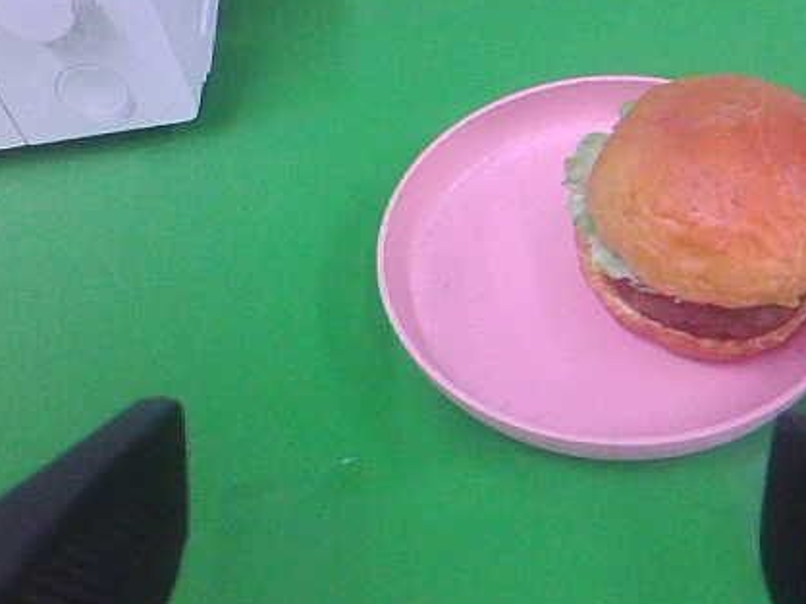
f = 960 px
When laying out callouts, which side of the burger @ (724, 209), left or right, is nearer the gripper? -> left
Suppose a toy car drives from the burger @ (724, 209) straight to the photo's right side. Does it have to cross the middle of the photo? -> no
